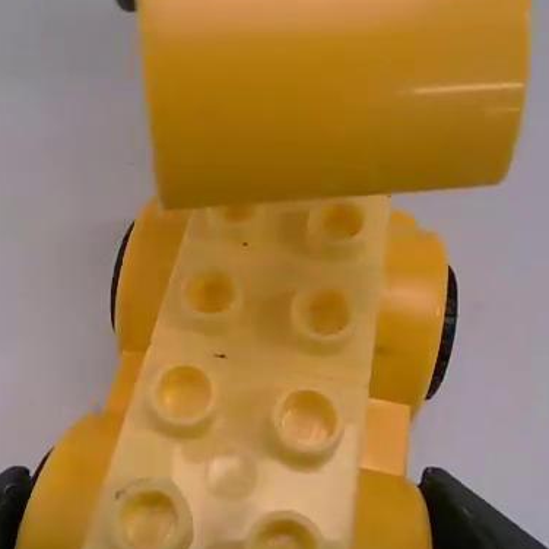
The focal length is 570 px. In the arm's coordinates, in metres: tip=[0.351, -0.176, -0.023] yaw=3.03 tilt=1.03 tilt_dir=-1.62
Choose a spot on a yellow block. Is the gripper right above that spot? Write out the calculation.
Yellow block: at (319, 66)
Going straight down, the gripper lands at: (219, 501)
Offset right in the picture ≈ 0.016 m
Offset up in the picture ≈ 0.019 m
Picture right, in the arm's axes = (cos(yaw), sin(yaw)) = (cos(3.03), sin(3.03)) = (-0.994, 0.111)
Picture up, in the arm's axes = (-sin(yaw), cos(yaw)) = (-0.111, -0.994)
Move = offset right × picture right + offset up × picture up = 0.016 × (-0.994, 0.111) + 0.019 × (-0.111, -0.994) = (-0.018, -0.017) m
Goal = tip + move = (0.351, -0.176) + (-0.018, -0.017) = (0.333, -0.193) m
Length of the move = √((-0.018)² + (-0.017)²) = 0.025 m
Lined up (within 0.02 m)? 0.025 ≥ 0.02, so no
